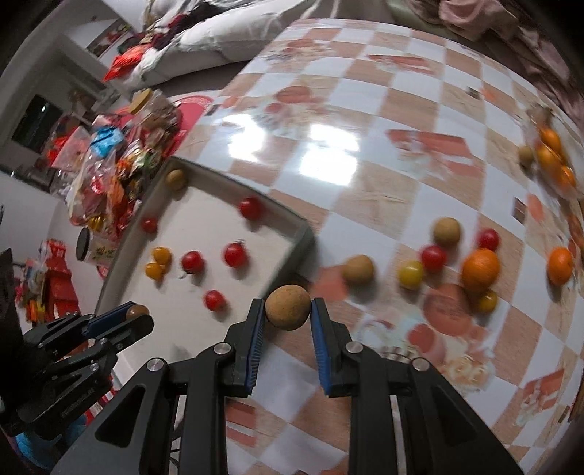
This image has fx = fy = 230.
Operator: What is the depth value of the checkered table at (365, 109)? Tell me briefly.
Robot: The checkered table sits 21 cm from the camera.
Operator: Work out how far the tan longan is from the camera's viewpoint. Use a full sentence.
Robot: Measured from the camera, the tan longan is 11 cm away.
